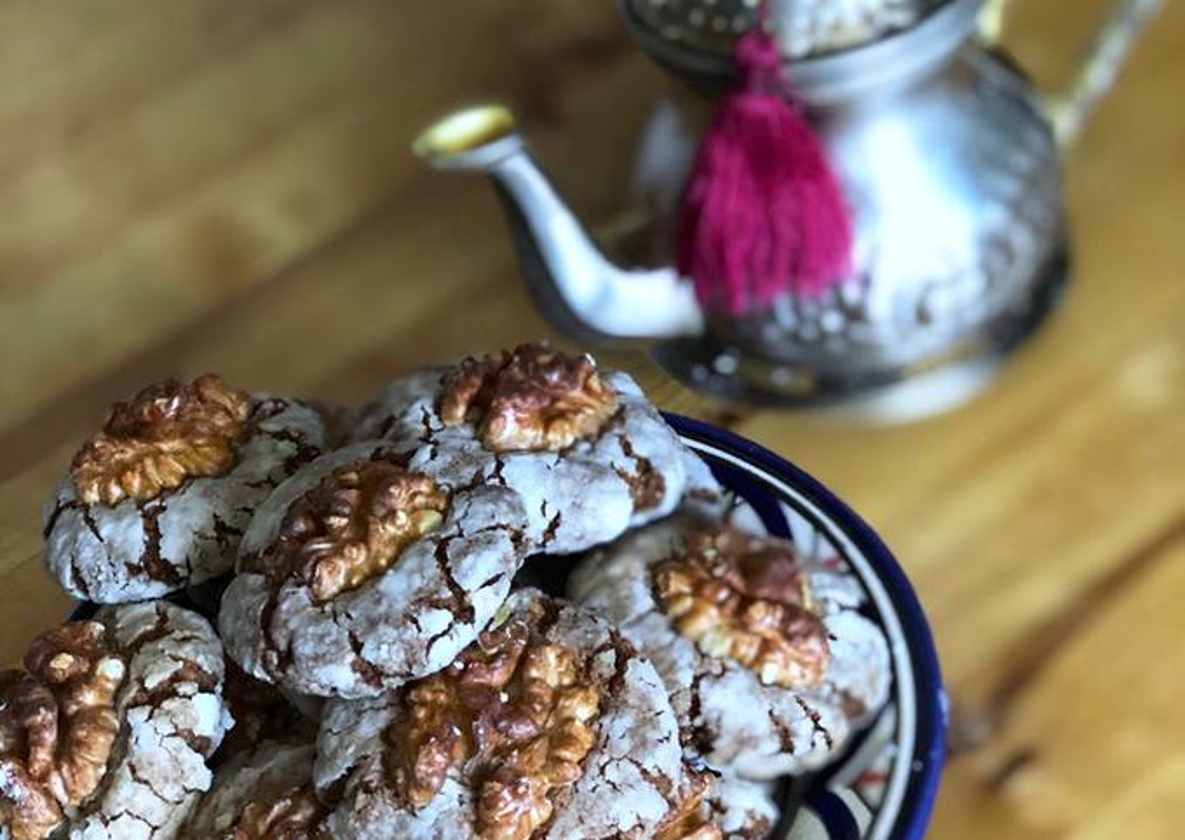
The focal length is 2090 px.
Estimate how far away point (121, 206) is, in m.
0.583
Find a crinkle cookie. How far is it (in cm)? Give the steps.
Pixel: (539, 441)
Edge pixels: (385, 396), (685, 483)
Apparent span = sqrt((685 - 385)^2 + (483 - 396)^2) = 312 px
True span: about 5.2 cm
Depth = focal length * true span / apparent span = 2090 * 5.2 / 312 = 34.8 cm
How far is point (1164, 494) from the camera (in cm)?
49.1
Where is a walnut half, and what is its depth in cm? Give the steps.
Pixel: (352, 527)
Edge pixels: (250, 570), (434, 483)
Apparent span = sqrt((434 - 250)^2 + (570 - 483)^2) = 204 px
True span: about 3.2 cm
Depth = focal length * true span / apparent span = 2090 * 3.2 / 204 = 32.8 cm
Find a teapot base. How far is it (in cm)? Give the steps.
Pixel: (877, 384)
Edge pixels: (678, 380), (1055, 307)
Apparent span = sqrt((1055 - 678)^2 + (380 - 307)^2) = 384 px
True span: about 9.2 cm
Depth = focal length * true span / apparent span = 2090 * 9.2 / 384 = 50.1 cm
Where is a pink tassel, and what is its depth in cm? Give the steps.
Pixel: (760, 196)
Edge pixels: (760, 307), (764, 11)
Apparent span = sqrt((764 - 760)^2 + (307 - 11)^2) = 296 px
True span: about 6.5 cm
Depth = focal length * true span / apparent span = 2090 * 6.5 / 296 = 45.9 cm
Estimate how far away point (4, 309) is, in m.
0.561
